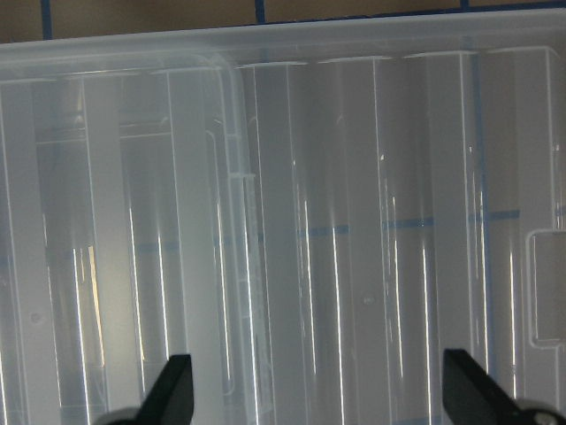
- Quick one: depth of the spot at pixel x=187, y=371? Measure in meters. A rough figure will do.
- Roughly 0.14 m.
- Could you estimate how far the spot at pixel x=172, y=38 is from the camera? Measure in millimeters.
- Its depth is about 297 mm.
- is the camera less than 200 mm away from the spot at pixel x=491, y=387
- yes
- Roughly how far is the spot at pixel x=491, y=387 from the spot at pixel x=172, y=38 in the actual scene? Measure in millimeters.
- Looks like 287 mm.
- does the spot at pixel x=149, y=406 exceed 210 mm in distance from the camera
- no
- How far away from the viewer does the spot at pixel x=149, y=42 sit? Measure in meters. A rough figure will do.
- 0.30 m from the camera.
